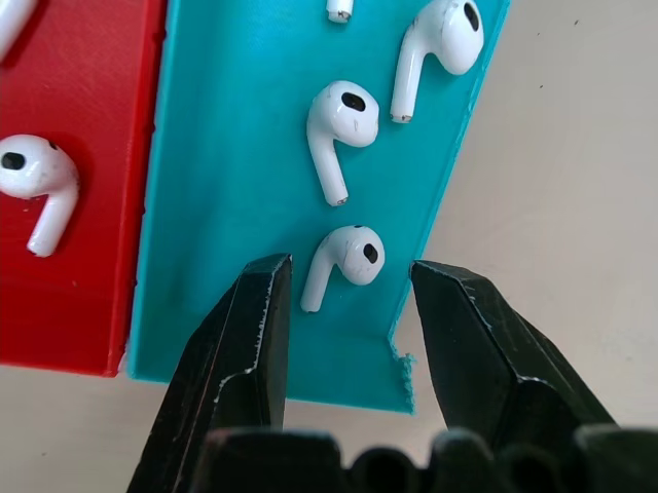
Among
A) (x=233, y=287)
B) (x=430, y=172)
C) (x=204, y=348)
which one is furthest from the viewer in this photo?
(x=430, y=172)

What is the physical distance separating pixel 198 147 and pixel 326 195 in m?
0.035

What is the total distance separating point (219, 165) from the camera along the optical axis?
0.106 metres

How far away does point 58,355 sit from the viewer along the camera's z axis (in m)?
0.095

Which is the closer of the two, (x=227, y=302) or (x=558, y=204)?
(x=227, y=302)

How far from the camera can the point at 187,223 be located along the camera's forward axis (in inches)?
4.18

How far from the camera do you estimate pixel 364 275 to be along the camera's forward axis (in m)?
0.112

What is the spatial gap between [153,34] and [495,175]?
0.092m

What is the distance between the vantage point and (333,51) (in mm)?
101

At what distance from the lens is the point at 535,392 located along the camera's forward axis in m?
0.062

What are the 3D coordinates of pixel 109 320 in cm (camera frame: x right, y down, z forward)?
(-5.7, 2.0, 10.8)

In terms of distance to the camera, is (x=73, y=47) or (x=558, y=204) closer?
(x=73, y=47)

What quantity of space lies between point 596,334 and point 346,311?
0.294 feet

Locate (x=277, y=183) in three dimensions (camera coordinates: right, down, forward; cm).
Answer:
(-1.3, -1.7, 11.0)

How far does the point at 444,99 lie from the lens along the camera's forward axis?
106mm

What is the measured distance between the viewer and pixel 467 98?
10.7 centimetres

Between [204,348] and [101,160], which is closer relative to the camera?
[204,348]

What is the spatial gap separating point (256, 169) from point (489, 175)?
2.59 inches

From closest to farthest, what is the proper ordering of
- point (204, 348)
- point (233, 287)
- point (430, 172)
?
point (204, 348) < point (233, 287) < point (430, 172)

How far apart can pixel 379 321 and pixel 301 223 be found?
4.0 centimetres

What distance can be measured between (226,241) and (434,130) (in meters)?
0.064

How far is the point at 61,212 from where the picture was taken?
101 millimetres

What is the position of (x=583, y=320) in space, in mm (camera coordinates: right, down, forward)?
(88, 26, 137)
